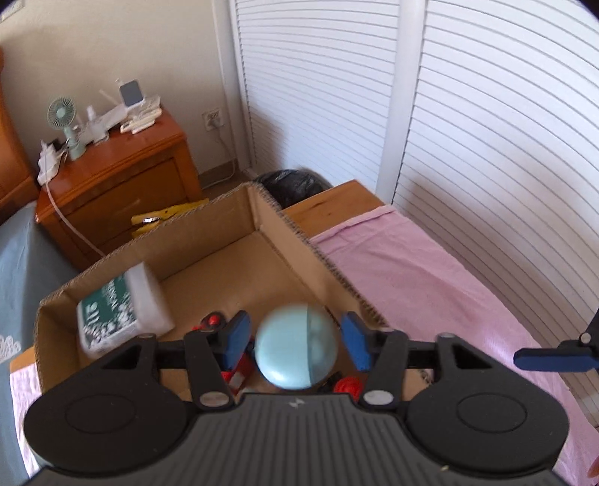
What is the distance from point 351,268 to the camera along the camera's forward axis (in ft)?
0.91

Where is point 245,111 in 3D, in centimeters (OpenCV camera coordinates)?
(-21.3, -58.1, 104.9)

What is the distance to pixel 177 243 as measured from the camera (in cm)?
24.3

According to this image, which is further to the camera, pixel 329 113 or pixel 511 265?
pixel 329 113

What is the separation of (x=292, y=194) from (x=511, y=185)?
0.67m

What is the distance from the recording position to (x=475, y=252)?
442 mm

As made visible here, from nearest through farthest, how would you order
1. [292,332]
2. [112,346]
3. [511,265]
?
1. [292,332]
2. [112,346]
3. [511,265]

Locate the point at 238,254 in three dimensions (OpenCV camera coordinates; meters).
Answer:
(-0.059, 0.003, 0.277)

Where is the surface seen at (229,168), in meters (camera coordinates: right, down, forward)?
(-0.319, -0.390, 1.254)

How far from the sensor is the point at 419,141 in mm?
438

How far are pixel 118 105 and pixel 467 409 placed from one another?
3.455 ft

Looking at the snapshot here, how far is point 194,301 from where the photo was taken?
245 mm

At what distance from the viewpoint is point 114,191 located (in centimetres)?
60.6

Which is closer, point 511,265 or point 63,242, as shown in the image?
point 511,265

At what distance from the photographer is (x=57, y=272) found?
1.777 ft

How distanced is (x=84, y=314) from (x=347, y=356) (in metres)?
0.23

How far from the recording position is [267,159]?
112.6 cm

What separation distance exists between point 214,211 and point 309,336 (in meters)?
0.16

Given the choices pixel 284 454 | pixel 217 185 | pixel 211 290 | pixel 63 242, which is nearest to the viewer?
pixel 284 454

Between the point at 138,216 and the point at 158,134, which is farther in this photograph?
the point at 138,216

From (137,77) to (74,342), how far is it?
94.2 cm

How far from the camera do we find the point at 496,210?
1.194 ft

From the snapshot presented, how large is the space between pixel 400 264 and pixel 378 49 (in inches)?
16.72
